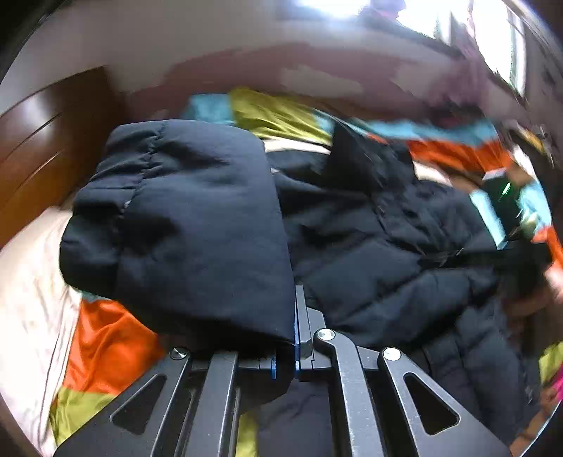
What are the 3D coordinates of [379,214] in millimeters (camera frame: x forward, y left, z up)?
(351, -169, 38)

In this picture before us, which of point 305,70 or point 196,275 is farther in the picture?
point 305,70

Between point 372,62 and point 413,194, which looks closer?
point 413,194

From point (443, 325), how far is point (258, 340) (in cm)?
30.8

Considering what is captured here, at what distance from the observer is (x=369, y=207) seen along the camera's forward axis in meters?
0.363

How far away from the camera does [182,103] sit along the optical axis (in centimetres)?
93.0

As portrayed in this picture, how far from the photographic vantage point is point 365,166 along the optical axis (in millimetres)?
353

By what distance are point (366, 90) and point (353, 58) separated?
0.171 meters

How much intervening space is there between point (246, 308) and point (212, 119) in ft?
2.341

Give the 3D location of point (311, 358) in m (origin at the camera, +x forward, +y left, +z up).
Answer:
(0.073, -0.011, -0.046)

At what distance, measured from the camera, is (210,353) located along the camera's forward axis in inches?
2.86

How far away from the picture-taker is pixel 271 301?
0.256 feet

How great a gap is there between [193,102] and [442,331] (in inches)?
36.33

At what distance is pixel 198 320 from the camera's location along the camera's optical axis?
0.068m

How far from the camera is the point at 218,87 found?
876 millimetres

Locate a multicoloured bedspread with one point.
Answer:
(109, 345)

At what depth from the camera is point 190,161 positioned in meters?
0.092

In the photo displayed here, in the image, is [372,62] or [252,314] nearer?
[252,314]
